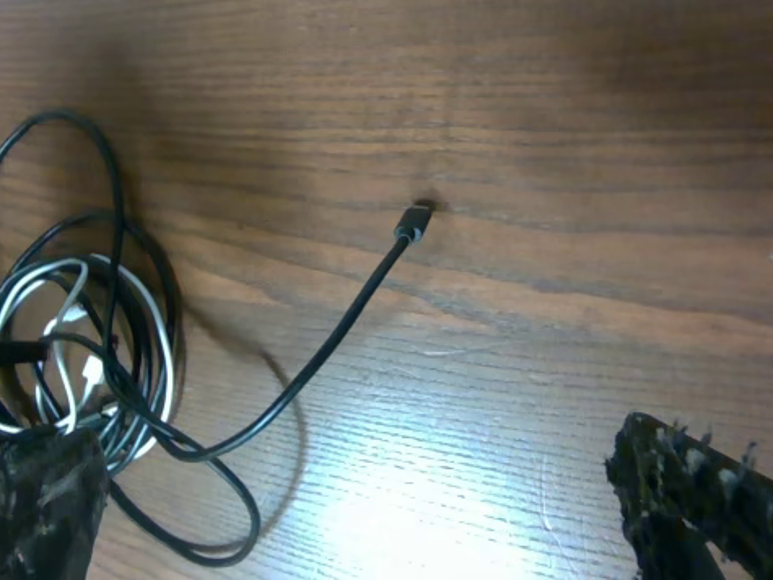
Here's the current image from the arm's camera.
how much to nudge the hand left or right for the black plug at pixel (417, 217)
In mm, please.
Right: 32 mm.

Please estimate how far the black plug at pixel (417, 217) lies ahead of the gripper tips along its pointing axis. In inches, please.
6.2 in.

